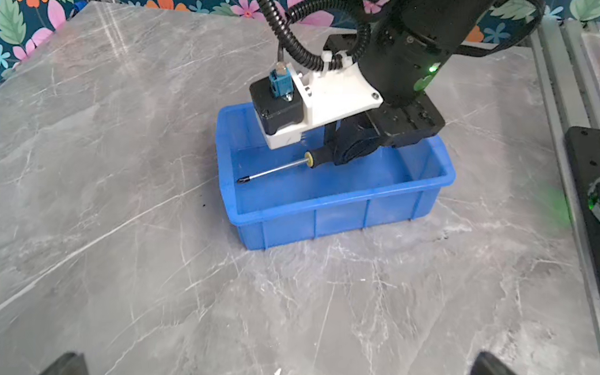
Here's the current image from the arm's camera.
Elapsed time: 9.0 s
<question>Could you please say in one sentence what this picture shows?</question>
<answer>A robot arm reaches into a blue plastic bin holding a screwdriver, on a grey marble-patterned surface.</answer>
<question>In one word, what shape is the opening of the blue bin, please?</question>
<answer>Rectangular</answer>
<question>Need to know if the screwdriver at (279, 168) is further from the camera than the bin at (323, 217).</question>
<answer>Yes.</answer>
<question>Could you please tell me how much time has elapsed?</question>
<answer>9.0 s</answer>
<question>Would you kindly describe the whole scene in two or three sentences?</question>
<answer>A blue plastic bin sits on a grey, marble-patterned surface with white veins. A black and white robot arm reaches into it from above, next to a screwdriver with a metal shaft. Colourful floral material is visible along the top edge, and metal rails run down the right side.</answer>
